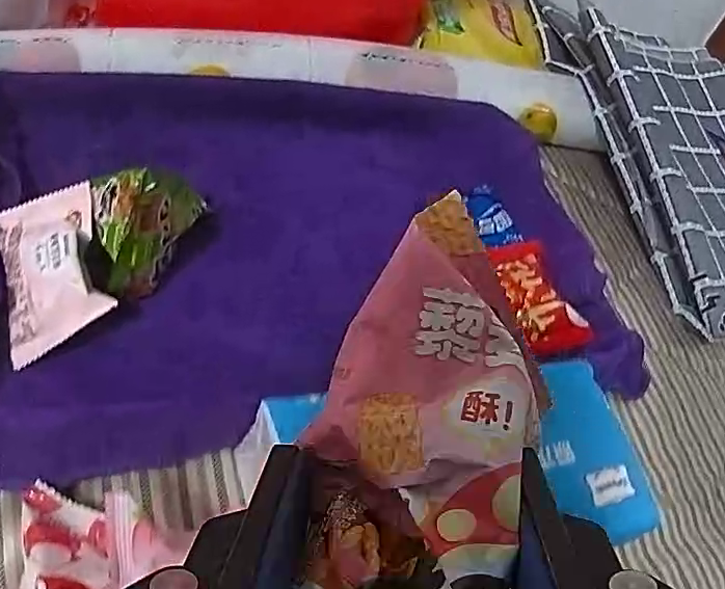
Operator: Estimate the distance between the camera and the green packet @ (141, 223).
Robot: Approx. 10.2 in.
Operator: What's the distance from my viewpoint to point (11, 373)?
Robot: Approx. 9.6 in.
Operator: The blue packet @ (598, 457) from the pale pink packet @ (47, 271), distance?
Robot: Approx. 9.8 in.
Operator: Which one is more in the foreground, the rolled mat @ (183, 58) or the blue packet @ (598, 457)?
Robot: The blue packet.
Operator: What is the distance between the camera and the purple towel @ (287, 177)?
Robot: Approx. 14.4 in.
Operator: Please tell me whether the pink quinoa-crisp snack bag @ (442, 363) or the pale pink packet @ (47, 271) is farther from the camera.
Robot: The pale pink packet.
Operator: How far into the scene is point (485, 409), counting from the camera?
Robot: Approx. 4.1 in.
